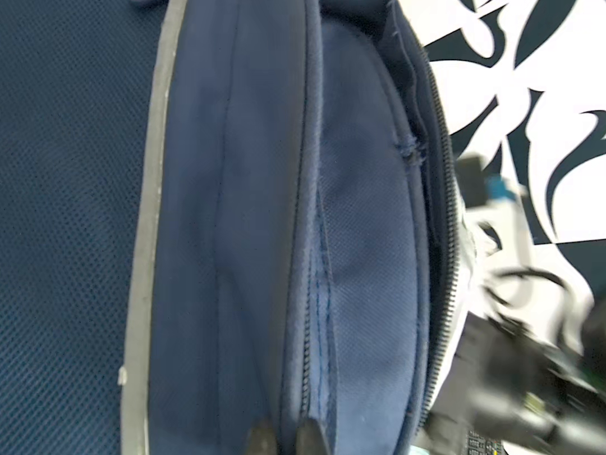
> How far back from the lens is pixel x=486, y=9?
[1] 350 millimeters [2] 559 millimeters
2
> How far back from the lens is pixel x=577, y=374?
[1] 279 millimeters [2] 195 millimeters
2
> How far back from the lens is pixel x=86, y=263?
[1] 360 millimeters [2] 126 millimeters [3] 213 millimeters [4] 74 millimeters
2
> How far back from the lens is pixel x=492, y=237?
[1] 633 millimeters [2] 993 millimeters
1
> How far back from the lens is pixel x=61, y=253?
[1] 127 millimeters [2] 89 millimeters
1
